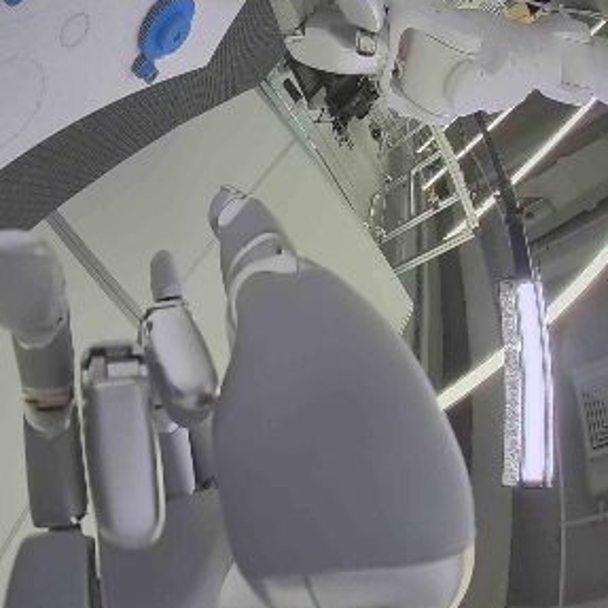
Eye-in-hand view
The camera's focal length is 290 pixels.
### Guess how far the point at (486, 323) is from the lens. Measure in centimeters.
199.9

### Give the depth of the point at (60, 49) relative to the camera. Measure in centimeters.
12.0

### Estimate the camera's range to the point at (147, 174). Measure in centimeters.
86.9

